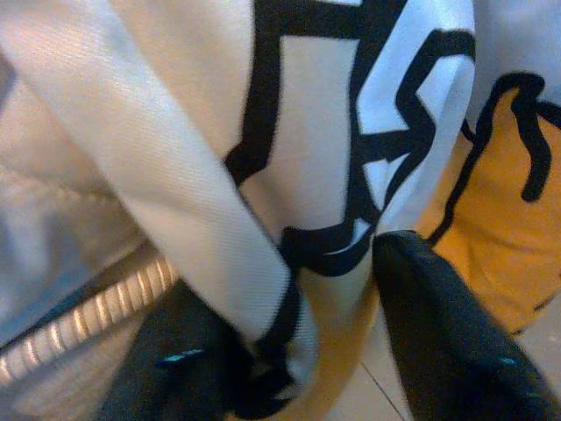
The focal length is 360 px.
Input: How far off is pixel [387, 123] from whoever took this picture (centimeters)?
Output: ~7.8 centimeters.
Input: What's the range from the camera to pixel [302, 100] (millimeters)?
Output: ~63 millimeters.
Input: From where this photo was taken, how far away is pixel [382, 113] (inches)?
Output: ~3.0 inches.
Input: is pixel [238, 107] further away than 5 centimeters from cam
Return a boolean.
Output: True
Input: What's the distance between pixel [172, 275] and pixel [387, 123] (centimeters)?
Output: ~5.8 centimeters.
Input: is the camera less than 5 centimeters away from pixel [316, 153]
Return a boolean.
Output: False
